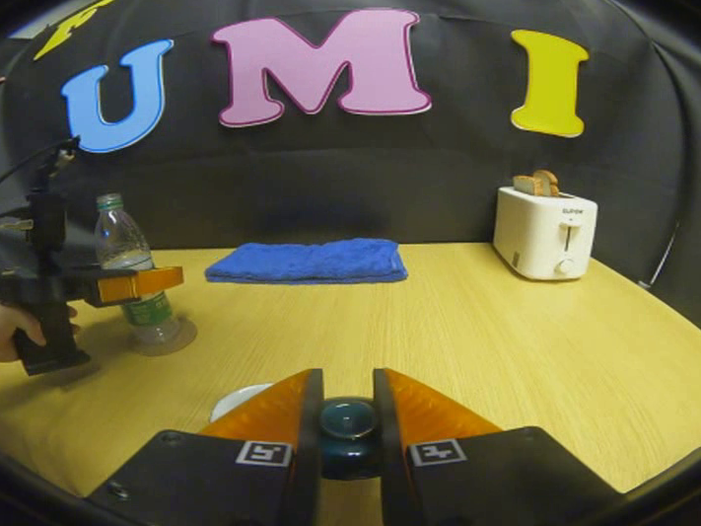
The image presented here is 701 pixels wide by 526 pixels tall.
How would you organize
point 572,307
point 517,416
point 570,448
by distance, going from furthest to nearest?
1. point 572,307
2. point 517,416
3. point 570,448

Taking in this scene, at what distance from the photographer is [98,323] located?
402 mm

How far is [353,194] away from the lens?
2.074ft

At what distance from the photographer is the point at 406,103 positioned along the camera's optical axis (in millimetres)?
516

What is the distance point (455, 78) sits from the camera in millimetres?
483

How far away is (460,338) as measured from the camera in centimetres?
35.2

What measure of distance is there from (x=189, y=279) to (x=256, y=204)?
22.9 cm

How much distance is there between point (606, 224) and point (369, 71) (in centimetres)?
67.2

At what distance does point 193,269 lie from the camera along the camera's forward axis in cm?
61.0

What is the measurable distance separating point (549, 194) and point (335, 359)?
1.580ft

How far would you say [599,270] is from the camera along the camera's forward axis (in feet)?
1.595

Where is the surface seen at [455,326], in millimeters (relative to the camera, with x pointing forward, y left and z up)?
(383, -135, -92)

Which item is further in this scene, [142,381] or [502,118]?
[502,118]

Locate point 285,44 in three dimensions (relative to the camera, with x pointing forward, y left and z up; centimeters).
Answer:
(46.3, 12.4, 47.8)

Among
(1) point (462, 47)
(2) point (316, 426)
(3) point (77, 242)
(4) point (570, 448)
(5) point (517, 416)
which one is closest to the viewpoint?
(2) point (316, 426)

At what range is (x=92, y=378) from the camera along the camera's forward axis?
0.881 feet

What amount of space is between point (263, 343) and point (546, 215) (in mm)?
459

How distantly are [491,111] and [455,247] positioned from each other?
34.8cm

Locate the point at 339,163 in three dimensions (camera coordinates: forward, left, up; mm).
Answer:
(595, 21, 223)

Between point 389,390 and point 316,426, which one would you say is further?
point 389,390

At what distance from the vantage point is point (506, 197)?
1.844 ft

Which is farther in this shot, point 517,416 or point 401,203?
point 401,203

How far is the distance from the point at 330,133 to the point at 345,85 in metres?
0.114
